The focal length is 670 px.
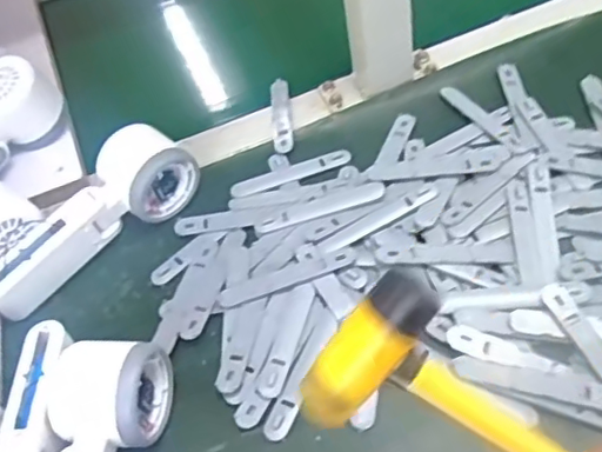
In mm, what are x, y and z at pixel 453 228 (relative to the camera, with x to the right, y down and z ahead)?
(102, 2, 445)

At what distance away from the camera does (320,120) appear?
541mm

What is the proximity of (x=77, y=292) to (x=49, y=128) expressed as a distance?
0.484 ft

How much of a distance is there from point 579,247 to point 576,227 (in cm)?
1.6

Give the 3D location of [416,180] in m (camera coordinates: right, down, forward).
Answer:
(0.083, -0.032, 0.477)

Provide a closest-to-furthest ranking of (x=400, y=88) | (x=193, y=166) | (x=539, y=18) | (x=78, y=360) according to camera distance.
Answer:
(x=78, y=360) < (x=193, y=166) < (x=400, y=88) < (x=539, y=18)

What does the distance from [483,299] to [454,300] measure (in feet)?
0.06

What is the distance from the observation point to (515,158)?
0.48 m

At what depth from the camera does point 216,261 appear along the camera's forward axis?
469 mm

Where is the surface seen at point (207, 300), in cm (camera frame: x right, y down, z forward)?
(-6.2, 5.0, 44.7)

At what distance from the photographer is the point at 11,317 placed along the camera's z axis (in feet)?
1.52

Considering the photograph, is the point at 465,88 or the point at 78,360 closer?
the point at 78,360

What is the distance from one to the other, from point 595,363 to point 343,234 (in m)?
0.17

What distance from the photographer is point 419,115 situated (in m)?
0.53

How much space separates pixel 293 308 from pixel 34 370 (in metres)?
0.16

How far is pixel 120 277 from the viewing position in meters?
0.48

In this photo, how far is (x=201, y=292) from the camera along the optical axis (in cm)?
45.2

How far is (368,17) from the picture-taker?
497mm

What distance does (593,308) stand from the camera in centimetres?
39.4

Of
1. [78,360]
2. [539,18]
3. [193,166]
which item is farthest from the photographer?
[539,18]

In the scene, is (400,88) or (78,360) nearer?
(78,360)

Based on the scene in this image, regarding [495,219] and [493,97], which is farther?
[493,97]

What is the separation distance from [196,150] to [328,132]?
10.9cm
